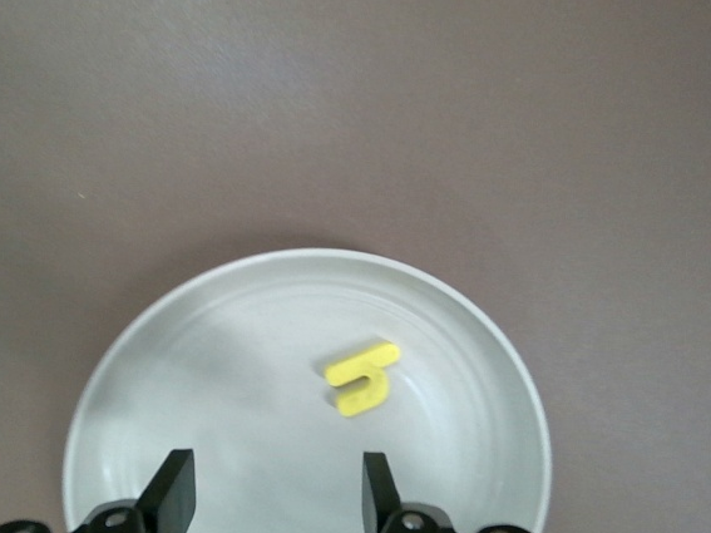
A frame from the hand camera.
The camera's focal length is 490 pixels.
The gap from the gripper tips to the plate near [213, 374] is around 6 cm.
